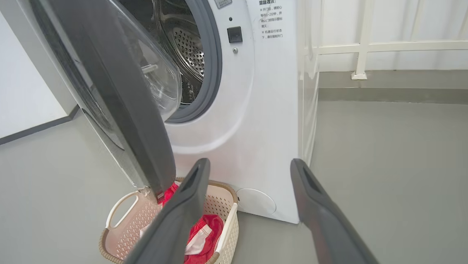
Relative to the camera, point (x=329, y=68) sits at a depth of 119.0 cm.
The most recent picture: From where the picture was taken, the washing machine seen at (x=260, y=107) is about 35.5 cm away.
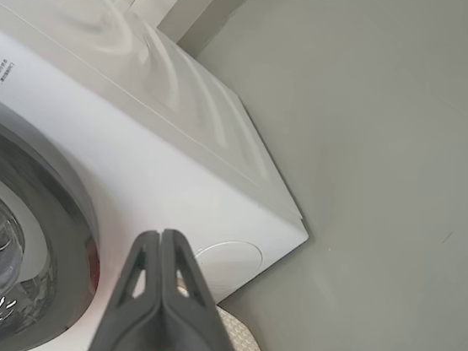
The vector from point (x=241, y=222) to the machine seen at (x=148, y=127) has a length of 18.9 cm.
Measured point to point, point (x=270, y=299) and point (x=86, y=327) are 29.0 cm apart.
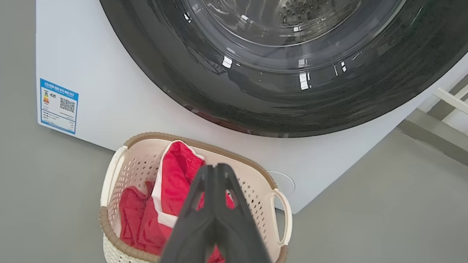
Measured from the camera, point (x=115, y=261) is 38.6 cm away.
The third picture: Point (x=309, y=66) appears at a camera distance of 44.8 cm.
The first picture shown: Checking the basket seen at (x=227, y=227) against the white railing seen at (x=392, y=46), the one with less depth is the basket.
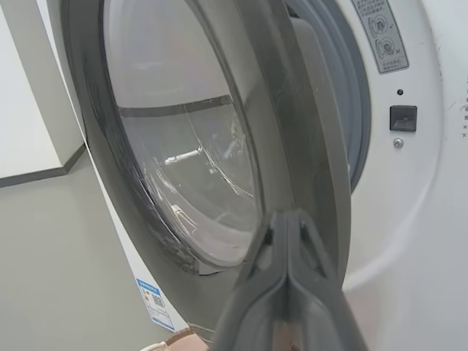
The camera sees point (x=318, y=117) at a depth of 18.0 cm.
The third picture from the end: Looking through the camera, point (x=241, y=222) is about 54.8 cm away.
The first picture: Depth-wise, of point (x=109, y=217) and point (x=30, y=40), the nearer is point (x=109, y=217).
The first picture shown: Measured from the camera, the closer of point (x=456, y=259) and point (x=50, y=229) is point (x=456, y=259).
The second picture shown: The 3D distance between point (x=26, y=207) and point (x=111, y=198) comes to 9.9 cm.
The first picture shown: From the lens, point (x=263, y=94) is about 34.1 cm away.
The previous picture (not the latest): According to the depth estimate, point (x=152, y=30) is 39.8 cm from the camera.
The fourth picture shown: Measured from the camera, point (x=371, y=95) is 32.7 cm away.
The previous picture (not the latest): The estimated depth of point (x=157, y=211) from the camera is 41.4 cm.
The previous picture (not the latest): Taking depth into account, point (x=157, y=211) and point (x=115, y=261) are 9.0 cm apart.
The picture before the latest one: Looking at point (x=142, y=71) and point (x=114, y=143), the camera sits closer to point (x=142, y=71).
